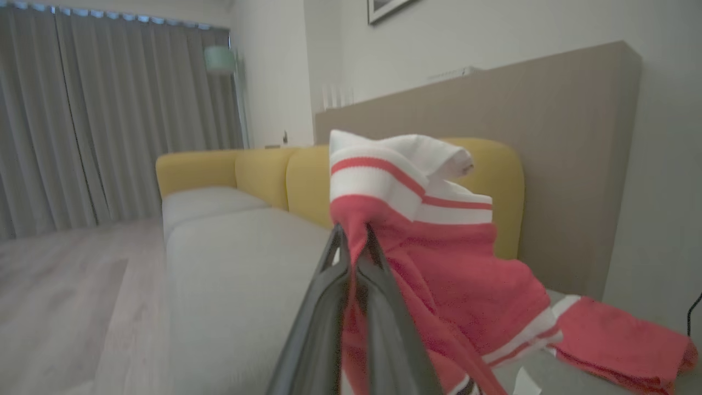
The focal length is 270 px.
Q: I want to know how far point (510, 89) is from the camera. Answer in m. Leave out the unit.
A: 0.793
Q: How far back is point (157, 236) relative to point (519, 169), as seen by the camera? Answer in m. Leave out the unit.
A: 1.421
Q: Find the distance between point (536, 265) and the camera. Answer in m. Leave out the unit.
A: 0.803
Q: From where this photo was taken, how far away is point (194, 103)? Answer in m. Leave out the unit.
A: 2.996
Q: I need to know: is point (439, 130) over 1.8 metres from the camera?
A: No.
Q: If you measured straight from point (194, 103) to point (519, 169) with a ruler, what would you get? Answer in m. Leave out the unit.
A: 3.358
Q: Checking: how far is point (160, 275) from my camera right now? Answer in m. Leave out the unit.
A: 1.513
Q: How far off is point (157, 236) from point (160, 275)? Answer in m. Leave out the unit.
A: 0.855
